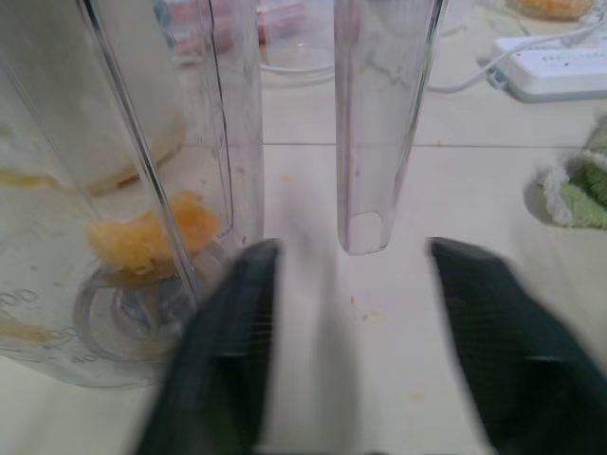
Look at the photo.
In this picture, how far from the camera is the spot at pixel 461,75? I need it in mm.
About 356 mm.
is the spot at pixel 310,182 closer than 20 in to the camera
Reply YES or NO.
YES
